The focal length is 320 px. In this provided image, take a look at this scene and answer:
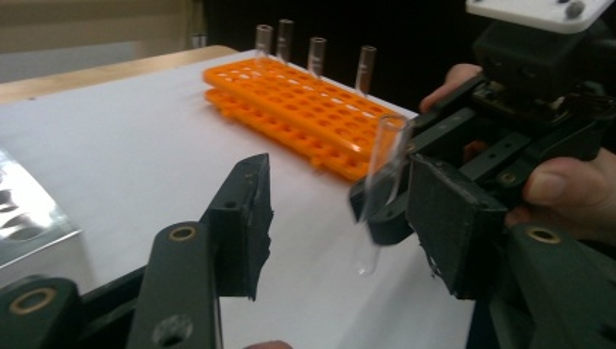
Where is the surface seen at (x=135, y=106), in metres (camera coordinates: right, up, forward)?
(-0.213, 0.084, 0.389)

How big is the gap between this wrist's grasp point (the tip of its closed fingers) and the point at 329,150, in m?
0.23

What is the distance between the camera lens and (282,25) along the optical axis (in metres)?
0.39

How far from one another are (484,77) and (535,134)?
53 millimetres

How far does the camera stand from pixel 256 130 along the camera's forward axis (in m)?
0.40

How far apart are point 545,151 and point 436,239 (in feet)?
0.32

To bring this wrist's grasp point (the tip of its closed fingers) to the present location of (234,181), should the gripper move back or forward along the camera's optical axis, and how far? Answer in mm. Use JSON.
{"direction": "back", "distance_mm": 23}

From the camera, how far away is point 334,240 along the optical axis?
27.5 centimetres

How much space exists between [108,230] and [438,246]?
0.24 metres

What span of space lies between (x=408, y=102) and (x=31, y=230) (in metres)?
1.11

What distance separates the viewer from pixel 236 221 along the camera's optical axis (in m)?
0.07

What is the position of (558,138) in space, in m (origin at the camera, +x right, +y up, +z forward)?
(0.118, 0.017, 0.147)

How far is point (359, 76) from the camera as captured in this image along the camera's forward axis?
382 millimetres

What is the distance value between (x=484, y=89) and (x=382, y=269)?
153 millimetres

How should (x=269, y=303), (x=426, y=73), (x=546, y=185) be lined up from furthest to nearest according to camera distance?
(x=426, y=73)
(x=269, y=303)
(x=546, y=185)

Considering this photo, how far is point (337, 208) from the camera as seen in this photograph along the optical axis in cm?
30.8

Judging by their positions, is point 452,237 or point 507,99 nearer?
point 452,237

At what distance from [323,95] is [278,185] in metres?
0.15

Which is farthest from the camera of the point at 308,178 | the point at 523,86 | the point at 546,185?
the point at 308,178

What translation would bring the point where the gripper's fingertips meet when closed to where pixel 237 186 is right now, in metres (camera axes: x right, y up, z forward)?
(-0.029, -0.001, -0.027)

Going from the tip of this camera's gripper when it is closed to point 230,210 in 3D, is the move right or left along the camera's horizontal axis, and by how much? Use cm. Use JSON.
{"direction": "left", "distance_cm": 2.8}

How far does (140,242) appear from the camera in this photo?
0.24m

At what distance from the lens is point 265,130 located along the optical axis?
1.224 feet

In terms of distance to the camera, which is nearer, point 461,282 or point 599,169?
point 461,282

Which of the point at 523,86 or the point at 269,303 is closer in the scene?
the point at 523,86

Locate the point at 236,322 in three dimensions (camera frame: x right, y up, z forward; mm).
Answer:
(-46, -96, 204)

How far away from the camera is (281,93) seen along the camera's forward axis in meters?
0.38
